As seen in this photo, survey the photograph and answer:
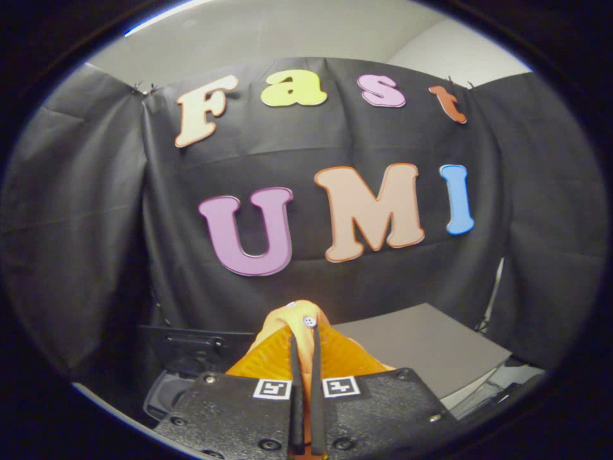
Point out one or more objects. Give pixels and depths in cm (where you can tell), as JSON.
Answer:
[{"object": "orange garment", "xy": [336, 354], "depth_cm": 8.7}, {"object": "black cloth wall", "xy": [85, 223]}]

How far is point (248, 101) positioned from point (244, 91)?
0.235 feet

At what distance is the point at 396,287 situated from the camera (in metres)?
0.614

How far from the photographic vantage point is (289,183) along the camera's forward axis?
58.2 cm

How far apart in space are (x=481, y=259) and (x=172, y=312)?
1.169 meters

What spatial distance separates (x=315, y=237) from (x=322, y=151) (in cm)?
29.4

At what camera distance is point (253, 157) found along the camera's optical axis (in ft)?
1.912

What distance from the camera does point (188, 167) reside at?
1.943 ft

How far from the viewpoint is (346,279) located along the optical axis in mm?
614

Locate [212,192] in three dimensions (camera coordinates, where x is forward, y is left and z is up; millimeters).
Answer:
(603, 293, 137)

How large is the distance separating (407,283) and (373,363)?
2.057 feet

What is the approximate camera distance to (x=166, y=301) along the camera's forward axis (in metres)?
0.540

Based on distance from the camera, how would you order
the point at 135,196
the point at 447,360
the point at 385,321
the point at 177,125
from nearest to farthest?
the point at 447,360 < the point at 385,321 < the point at 135,196 < the point at 177,125

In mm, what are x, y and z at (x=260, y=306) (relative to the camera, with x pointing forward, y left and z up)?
(645, 154, -294)

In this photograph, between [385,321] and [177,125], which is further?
[177,125]

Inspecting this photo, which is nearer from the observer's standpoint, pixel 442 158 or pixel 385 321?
pixel 385 321

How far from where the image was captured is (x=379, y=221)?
1.888ft

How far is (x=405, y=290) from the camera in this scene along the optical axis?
2.020 ft
